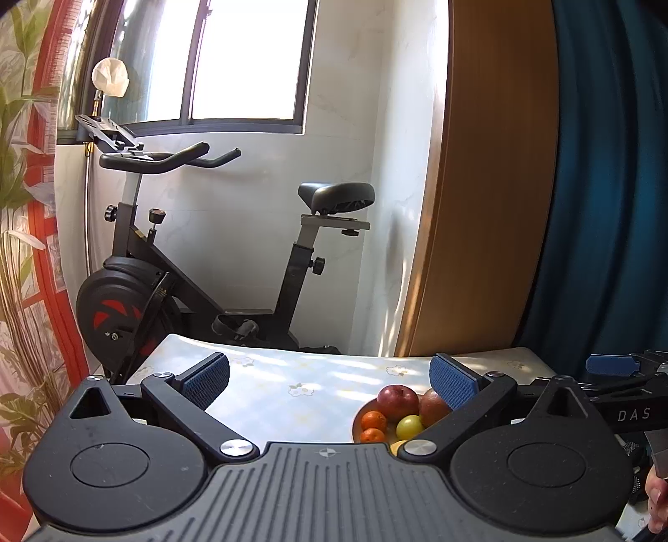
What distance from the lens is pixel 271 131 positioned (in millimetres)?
1052

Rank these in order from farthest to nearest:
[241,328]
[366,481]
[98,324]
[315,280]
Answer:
1. [315,280]
2. [98,324]
3. [241,328]
4. [366,481]

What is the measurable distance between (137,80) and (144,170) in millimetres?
898

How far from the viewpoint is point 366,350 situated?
3.567 ft

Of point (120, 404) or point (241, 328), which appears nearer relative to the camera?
point (120, 404)

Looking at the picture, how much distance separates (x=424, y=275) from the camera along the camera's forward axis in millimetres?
623

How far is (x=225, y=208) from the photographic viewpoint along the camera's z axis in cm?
112.5

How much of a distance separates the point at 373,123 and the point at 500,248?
0.71 meters

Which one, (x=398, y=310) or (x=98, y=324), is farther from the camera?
(x=98, y=324)

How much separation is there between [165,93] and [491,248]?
4.530ft

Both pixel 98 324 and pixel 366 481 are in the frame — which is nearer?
pixel 366 481

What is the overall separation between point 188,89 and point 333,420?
132.9 centimetres

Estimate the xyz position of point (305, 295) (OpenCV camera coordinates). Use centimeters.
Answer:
(-9.6, 5.4, 127.7)

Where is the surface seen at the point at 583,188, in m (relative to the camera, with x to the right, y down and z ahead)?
(0.601, -0.222, 0.526)

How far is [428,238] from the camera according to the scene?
59.7cm

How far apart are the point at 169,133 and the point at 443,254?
1074 mm

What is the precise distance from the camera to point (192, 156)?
0.61m

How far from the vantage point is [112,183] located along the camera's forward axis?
1.01 metres

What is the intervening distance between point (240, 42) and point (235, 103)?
0.957 ft

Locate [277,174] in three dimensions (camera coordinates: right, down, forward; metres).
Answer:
(-0.192, -0.399, 1.094)

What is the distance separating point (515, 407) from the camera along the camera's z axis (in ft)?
0.27

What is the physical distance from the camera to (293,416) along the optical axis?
1.531 ft

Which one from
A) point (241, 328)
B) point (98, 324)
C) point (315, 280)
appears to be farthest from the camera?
point (315, 280)
